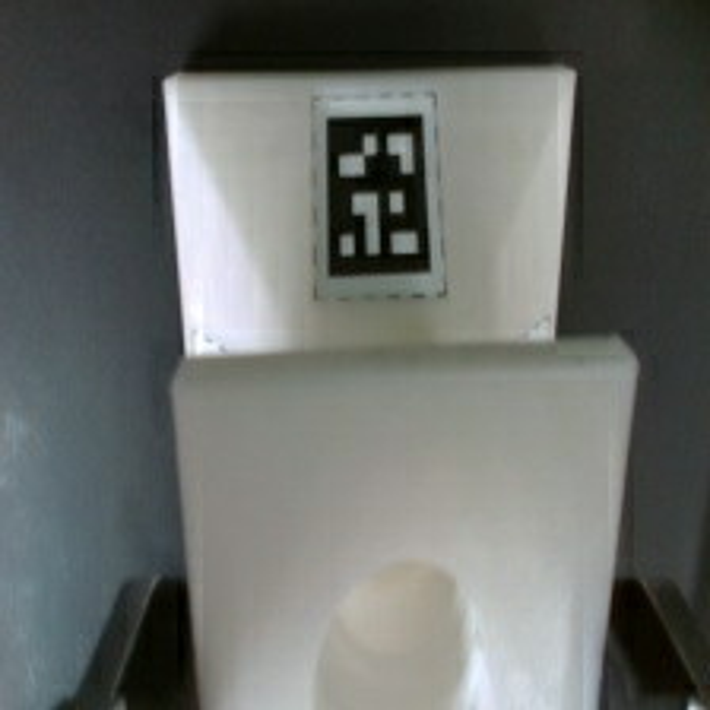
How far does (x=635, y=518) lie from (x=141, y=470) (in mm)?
135

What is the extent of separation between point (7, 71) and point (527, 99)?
4.32 inches

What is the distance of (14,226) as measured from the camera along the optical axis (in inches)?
4.57

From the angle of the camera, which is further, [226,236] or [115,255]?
[115,255]

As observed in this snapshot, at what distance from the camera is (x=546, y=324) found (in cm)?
9.6

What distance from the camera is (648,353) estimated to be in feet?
0.434

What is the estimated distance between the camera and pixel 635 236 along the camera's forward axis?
0.126 meters

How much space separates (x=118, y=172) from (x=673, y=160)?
0.132 metres

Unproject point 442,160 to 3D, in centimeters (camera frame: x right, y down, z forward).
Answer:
(1.5, -1.9, 9.1)

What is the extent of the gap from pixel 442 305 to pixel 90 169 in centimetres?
8.2

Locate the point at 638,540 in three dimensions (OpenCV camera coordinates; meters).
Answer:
(0.079, 0.031, 0.143)

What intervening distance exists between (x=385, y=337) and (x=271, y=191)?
0.025m

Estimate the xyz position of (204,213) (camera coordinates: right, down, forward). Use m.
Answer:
(-0.028, -0.014, 0.090)

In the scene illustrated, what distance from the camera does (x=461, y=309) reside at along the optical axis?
93mm

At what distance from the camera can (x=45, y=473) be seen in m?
0.128

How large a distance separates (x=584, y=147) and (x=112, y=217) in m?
0.112

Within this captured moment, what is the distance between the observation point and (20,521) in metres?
0.130

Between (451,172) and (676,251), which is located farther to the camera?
(676,251)

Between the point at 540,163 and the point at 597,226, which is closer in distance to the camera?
the point at 540,163

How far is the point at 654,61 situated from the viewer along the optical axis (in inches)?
4.63

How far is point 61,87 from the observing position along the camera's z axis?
11.1 cm
